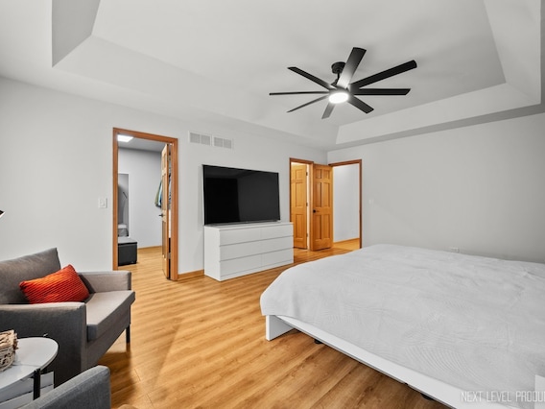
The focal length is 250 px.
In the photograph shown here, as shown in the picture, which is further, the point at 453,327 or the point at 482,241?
the point at 482,241

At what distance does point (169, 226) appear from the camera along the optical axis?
3.91 meters

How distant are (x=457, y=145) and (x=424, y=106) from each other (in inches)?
36.1

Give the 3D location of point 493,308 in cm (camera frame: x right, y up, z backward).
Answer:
(123, -58, -144)

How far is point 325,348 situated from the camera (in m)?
2.10

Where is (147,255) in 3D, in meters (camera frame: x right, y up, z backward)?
(-2.81, -1.15, -5.64)

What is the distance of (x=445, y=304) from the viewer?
1.49 m

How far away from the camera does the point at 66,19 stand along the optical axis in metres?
2.15

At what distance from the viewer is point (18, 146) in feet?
8.70

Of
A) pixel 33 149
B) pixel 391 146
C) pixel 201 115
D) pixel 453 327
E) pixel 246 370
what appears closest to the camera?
pixel 453 327

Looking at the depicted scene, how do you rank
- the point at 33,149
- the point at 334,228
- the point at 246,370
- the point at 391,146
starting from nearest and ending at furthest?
the point at 246,370, the point at 33,149, the point at 391,146, the point at 334,228

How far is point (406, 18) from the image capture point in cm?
229

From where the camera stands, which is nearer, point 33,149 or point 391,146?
point 33,149

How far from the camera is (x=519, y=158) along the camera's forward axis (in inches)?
155

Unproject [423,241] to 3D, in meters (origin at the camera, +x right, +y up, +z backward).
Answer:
(2.83, -0.69, -4.84)

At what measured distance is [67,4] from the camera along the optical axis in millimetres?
1976

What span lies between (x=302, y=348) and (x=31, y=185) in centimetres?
326

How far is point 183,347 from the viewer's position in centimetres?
208

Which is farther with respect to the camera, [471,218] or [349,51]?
[471,218]

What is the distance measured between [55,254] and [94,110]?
1.98 m

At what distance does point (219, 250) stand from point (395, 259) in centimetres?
240

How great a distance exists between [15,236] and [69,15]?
88.5 inches

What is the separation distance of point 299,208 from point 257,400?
5.02 meters
